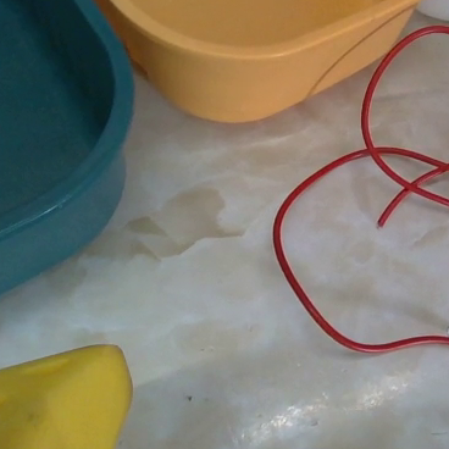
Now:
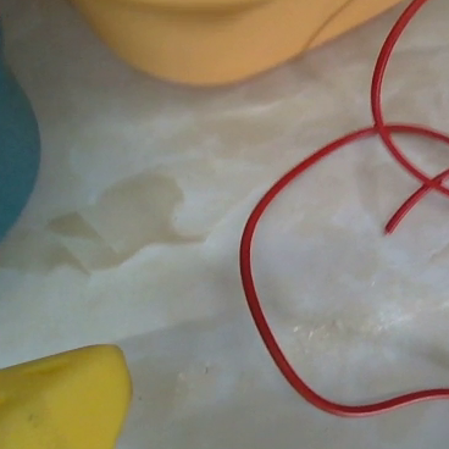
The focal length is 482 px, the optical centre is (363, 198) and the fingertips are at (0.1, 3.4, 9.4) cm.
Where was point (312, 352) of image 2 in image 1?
[331, 312]
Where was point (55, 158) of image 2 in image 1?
[131, 177]
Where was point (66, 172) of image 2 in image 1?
[139, 188]
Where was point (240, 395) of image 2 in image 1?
[277, 346]
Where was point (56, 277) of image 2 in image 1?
[135, 263]
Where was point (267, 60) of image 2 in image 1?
[282, 103]
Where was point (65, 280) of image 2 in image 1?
[142, 264]
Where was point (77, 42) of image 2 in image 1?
[140, 96]
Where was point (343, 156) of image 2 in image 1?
[342, 172]
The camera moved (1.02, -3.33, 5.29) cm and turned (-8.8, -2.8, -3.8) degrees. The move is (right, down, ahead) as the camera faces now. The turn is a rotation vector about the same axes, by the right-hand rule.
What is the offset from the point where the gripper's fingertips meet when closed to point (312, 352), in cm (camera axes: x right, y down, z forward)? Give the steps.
Same point in image 1: (331, 312)
Lens distortion: small
With the camera's turn undone = (331, 312) rotated by (8.8, 2.8, 3.8) degrees = (350, 234)
Parallax in y = 234 - 352 = -118 px
Pixels from centre = 234 - 198 = 36 px
Depth = (focal length × move down - pixels from centre × move ahead) / parallax = (482 × (-3.33) - 36 × 5.29) / (-118) = (-1605.06 - 190.44) / (-118) = -1795.5 / (-118) = 15.2 cm
Right of the camera = (x - centre x) × depth / focal length = (312 - 363) × 15.2 / 482 = -1.6 cm
Down from the camera = (y - centre y) × depth / focal length = (352 - 198) × 15.2 / 482 = 4.9 cm
From the fingertips = (right, down, depth) - fingertips = (-1.6, 4.9, 15.2) - (0.1, 3.4, 9.4) = (-1.7, 1.5, 5.8) cm
If I closed now, would that point be between the fingertips? no
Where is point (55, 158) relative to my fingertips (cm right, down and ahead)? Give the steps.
Same point in image 1: (131, 177)
Lens distortion: small
With the camera's turn undone = (131, 177) rotated by (8.8, 2.8, 3.8) degrees = (159, 88)
Parallax in x = 159 - 55 = 104 px
Pixels from centre = 159 - 363 = -204 px
Depth = (focal length × move right - pixels from centre × move ahead) / parallax = (482 × 1.02 - (-204) × 5.29) / 104 = (491.64 - (-1079.16)) / 104 = 1570.8 / 104 = 15.1 cm
Right of the camera ≈ -9.8 cm
Down from the camera ≈ -1.3 cm
From the fingertips = (right, down, depth) - fingertips = (-9.8, -1.3, 15.1) - (0.1, 3.4, 9.4) = (-9.9, -4.7, 5.7) cm
If I closed now, would that point be between the fingertips? no
